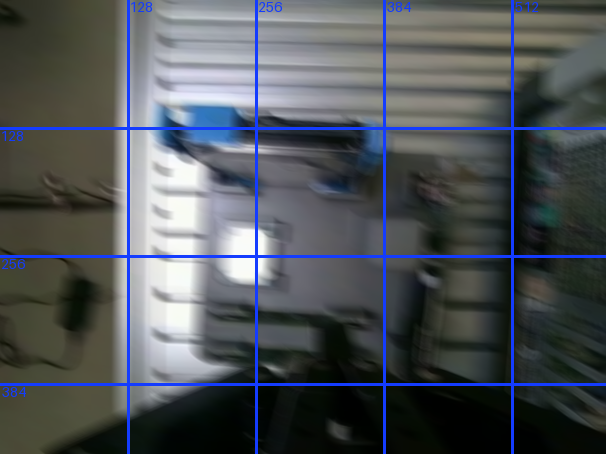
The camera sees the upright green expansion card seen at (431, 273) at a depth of 0.272 metres.
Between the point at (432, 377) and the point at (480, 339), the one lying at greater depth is the point at (480, 339).
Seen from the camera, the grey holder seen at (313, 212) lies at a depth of 0.340 metres.
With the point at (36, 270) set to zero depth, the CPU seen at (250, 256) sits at -0.898 metres.
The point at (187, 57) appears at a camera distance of 0.349 metres.
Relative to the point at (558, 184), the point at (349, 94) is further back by 0.062 metres.
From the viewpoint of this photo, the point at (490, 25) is 0.341 metres away.
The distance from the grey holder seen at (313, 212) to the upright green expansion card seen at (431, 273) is 0.118 metres.
